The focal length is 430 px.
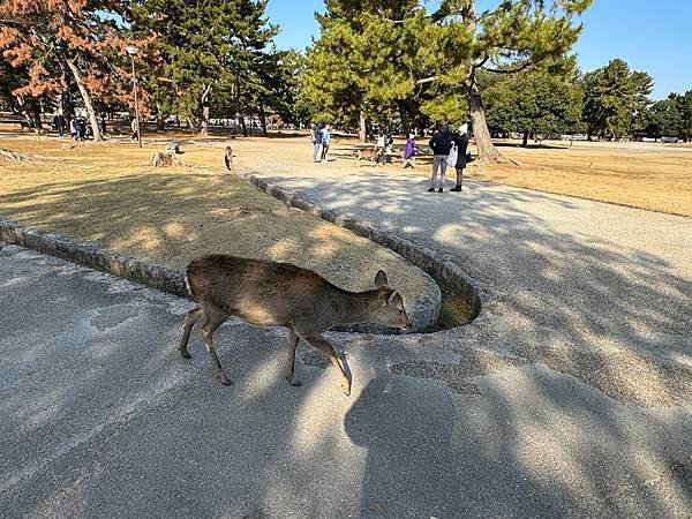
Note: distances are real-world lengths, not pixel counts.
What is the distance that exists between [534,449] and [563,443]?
22cm

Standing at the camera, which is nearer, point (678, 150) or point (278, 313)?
point (278, 313)

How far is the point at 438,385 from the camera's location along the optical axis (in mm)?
3240

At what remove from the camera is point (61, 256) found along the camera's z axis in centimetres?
607

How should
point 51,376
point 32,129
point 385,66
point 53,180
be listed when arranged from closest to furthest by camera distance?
point 51,376, point 53,180, point 385,66, point 32,129

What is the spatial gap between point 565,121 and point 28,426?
6311cm

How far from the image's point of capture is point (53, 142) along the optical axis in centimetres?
2848

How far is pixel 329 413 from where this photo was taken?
294 centimetres

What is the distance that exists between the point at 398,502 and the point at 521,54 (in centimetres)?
1883

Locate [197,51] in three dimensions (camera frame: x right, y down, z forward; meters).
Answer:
(-13.82, -19.42, 40.34)

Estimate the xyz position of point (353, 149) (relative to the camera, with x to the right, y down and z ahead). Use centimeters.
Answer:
(62, -904, 3550)

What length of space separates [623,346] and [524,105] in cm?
5783

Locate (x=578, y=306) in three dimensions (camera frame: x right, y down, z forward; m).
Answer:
(2.61, 0.53, 4.86)

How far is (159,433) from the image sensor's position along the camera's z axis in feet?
8.85

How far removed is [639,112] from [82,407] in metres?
95.2

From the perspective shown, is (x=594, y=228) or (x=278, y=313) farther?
(x=594, y=228)

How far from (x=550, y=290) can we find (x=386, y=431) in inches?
137

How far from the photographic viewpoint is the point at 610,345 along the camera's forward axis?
3967 mm

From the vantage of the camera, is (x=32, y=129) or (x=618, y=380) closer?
(x=618, y=380)

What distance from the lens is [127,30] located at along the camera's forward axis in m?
33.6

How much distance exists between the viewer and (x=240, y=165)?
18438mm

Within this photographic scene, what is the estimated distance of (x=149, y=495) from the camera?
7.39ft

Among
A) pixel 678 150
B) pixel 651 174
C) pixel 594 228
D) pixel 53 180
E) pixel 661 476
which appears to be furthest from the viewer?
pixel 678 150
